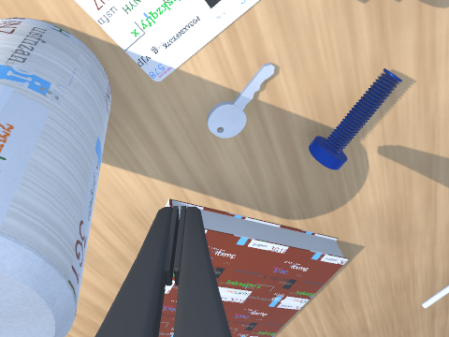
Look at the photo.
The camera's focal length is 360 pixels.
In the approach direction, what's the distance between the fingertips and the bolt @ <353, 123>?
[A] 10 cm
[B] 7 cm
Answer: [A]
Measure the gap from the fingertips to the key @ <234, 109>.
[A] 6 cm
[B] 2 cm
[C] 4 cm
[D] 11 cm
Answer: [D]
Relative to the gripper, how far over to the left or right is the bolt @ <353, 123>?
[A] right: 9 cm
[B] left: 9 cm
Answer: [A]
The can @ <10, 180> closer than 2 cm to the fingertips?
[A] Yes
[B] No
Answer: [B]
